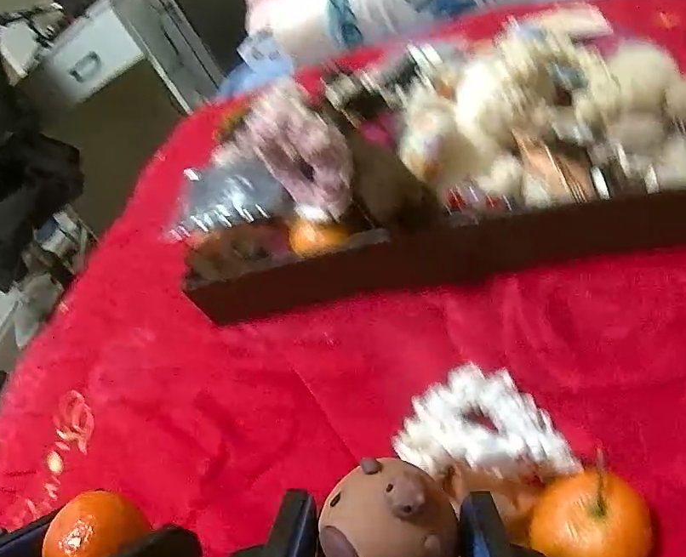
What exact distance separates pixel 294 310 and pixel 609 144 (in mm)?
200

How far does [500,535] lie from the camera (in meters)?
0.087

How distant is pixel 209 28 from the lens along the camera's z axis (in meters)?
1.197

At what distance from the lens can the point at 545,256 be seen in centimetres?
24.5

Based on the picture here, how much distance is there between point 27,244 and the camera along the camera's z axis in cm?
115.0

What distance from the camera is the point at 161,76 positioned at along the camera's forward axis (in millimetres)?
1266

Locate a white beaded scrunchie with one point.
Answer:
[483, 429]

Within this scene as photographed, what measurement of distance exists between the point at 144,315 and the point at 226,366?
133mm

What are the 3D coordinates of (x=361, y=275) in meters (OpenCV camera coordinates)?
(0.010, -0.001, 0.282)

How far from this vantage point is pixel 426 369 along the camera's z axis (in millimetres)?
236

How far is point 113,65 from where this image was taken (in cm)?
124.8

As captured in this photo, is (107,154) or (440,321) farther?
(107,154)

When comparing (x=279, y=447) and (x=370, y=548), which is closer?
(x=370, y=548)

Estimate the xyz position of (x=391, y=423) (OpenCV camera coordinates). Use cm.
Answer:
(2.1, 6.3, 22.1)

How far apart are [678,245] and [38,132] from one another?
5.436ft

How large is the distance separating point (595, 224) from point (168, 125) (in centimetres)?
140.7

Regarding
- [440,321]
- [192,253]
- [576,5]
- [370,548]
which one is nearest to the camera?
[370,548]

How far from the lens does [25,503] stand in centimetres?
30.1
